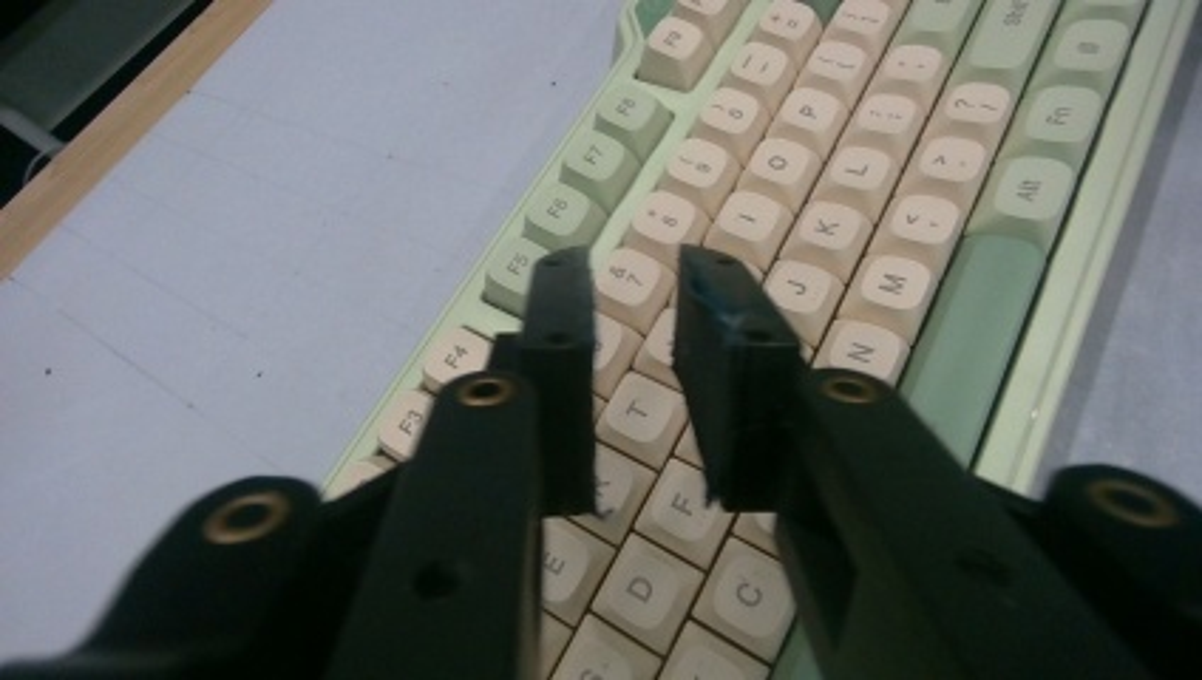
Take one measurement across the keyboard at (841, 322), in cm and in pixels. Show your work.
Real span ~ 13.5 cm
Edge pixels: (560, 146), (1040, 447)
Span in pixels = sqrt((1040 - 560)**2 + (447 - 146)**2) = 567 px
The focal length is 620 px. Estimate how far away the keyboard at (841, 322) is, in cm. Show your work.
Depth = focal length * real span / span in pixels = 620 * 13.5 / 567 = 14.8 cm
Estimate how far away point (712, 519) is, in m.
0.12
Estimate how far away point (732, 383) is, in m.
0.08
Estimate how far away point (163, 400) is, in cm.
22.2
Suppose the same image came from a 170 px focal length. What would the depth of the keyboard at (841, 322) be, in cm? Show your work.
Depth = focal length * real span / span in pixels = 170 * 13.5 / 567 = 4.0 cm
